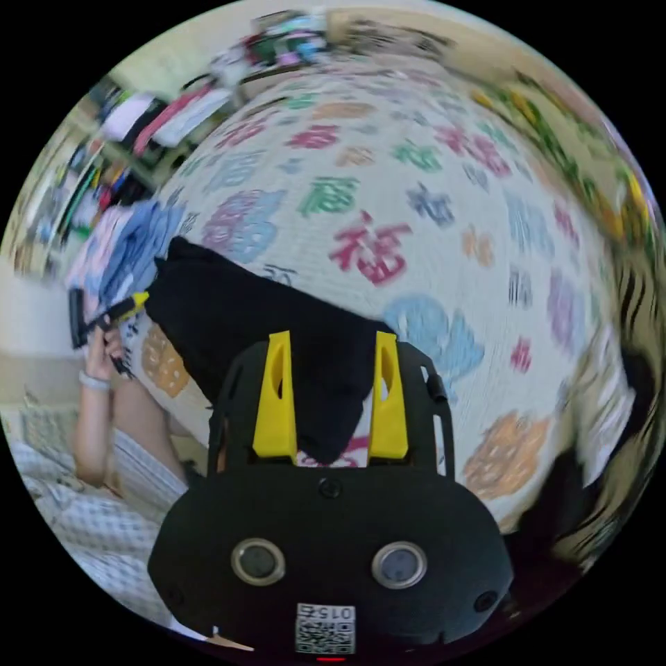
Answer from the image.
Can you tell if the spot at (277, 198) is closer to the camera than the spot at (186, 205)? Answer yes or no.
Yes
Please report the distance between the lens and the spot at (334, 281). Measure in cm.
22 cm
how far the spot at (277, 198) from the spot at (186, 205)
Measure in cm.
25 cm
The spot at (252, 237) closer than the spot at (363, 400)? Answer yes or no.
No
